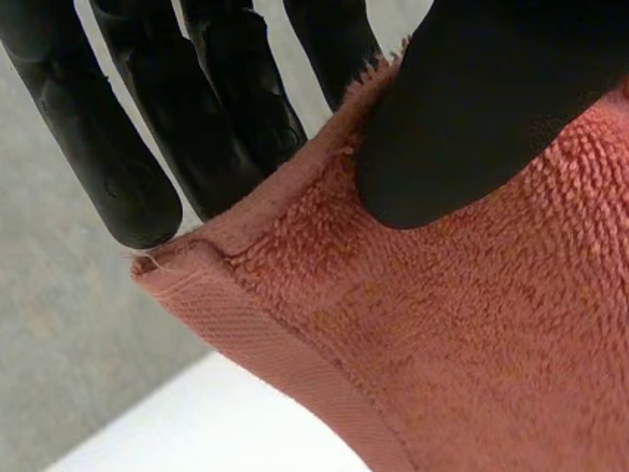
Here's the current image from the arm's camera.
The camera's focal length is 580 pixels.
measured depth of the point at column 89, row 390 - 27.0 inches.
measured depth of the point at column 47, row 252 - 25.8 inches.
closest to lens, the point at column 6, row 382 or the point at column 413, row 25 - The point at column 6, row 382.
